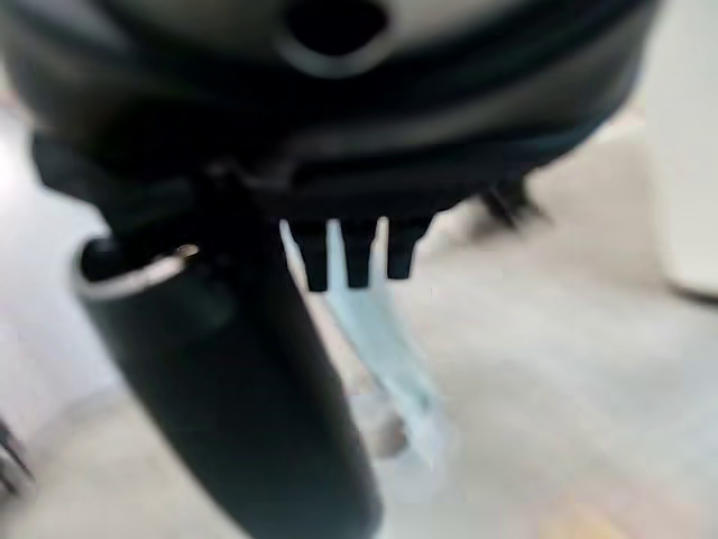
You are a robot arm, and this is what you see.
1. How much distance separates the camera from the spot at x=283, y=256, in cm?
approx. 6.5 centimeters
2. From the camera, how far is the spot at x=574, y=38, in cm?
approx. 4.5 centimeters
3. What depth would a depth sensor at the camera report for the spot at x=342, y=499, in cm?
approx. 8.0 centimeters
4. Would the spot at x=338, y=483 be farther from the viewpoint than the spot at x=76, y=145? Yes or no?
yes
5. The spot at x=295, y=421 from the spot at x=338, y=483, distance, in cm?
approx. 2.4 centimeters
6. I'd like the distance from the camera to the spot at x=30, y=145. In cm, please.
approx. 6.5 centimeters
